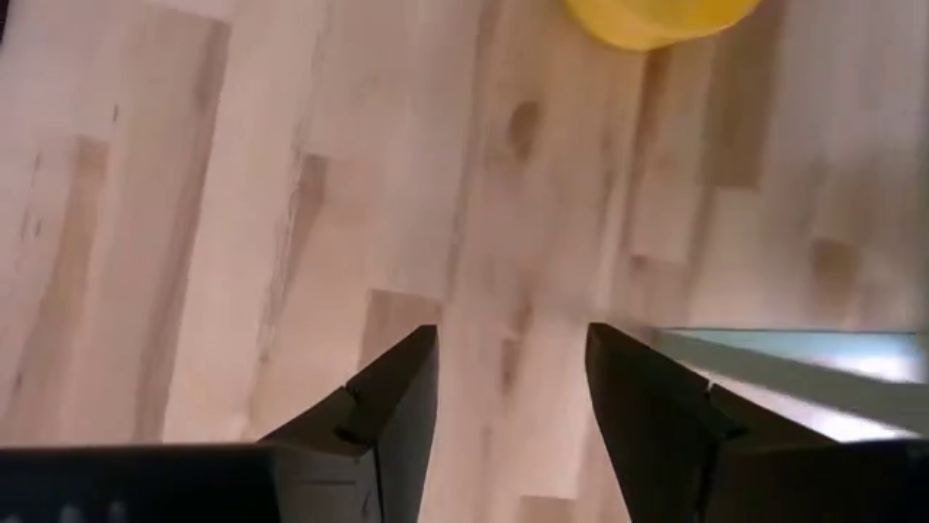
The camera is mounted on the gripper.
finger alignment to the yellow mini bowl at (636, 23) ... 2.7in to the right and 3.3in up
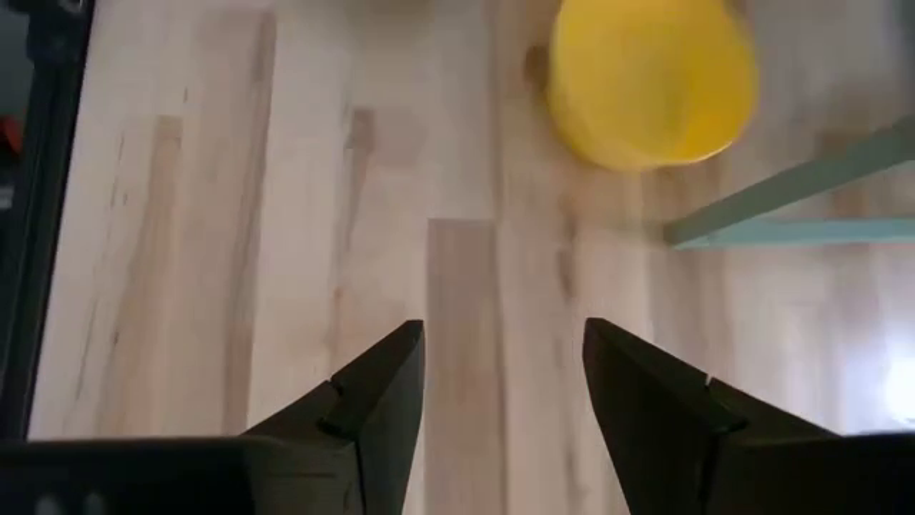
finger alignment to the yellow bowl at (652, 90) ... 4.2in to the right and 2.1in up
